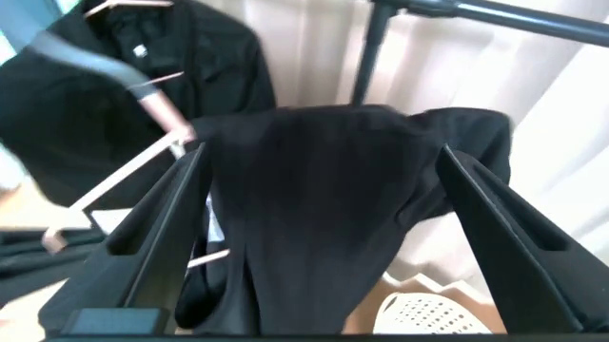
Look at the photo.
What's the extra depth of the point at 561,169 beyond the point at 471,32 (cm)? Round it.
17

The point at 589,35 is less than 78 cm from camera, true?
yes

Compare the depth of the point at 118,14 and the point at 209,100. Which is farther?
point at 209,100

Who is nearer to the camera, the point at 127,34 or the point at 425,27?
point at 127,34

Give me the direct distance from the point at 589,35 to the point at 127,34. [cm] Round it.
58

